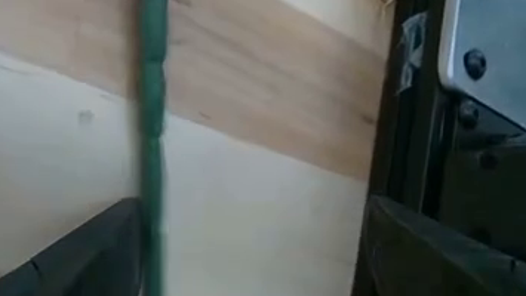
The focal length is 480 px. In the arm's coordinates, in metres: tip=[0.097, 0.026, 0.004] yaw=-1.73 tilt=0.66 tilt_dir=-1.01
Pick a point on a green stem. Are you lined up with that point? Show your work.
Green stem: pixel (153, 121)
Going straight down, the gripper lands at: (216, 212)
Offset right in the image ≈ -0.018 m
Offset up in the image ≈ 0.023 m
Image right, in the arm's axes = (cos(yaw), sin(yaw)) = (cos(-1.73), sin(-1.73)) = (-0.159, -0.987)
Image up, in the arm's axes = (-sin(yaw), cos(yaw)) = (0.987, -0.159)
Move = offset right × image right + offset up × image up = -0.018 × (-0.159, -0.987) + 0.023 × (0.987, -0.159) = (0.026, 0.014) m
Target = tip + move = (0.097, 0.026) + (0.026, 0.014) = (0.123, 0.040) m
Distance to move = √(0.026² + 0.014²) = 0.030 m
Lined up (within 0.02 m)? 0.030 ≥ 0.02, so no
